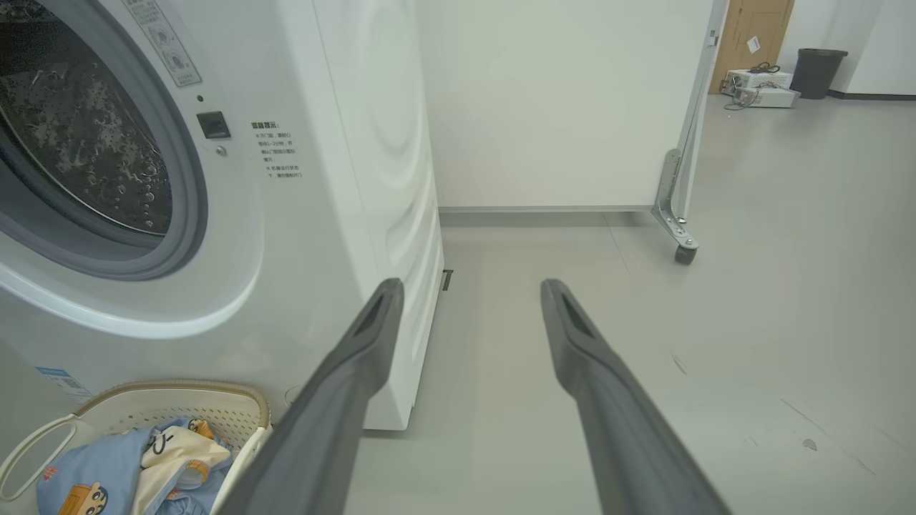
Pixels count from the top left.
Input: Ignore everything else; how wide is the dark bin at [818, 72] (centimetres)? Just the number.
Output: 23
Input: What depth would a depth sensor at the camera report for the black caster at [684, 254] (centimetres)? Just the number.
Output: 84
Input: How far is the wooden door at [751, 36] located from the white panel at [559, 108] (centimetres)? Just the number.
Output: 243
Input: The dark bin at [818, 72] is how far from the camera (centimetres)? Just the number.
Output: 199
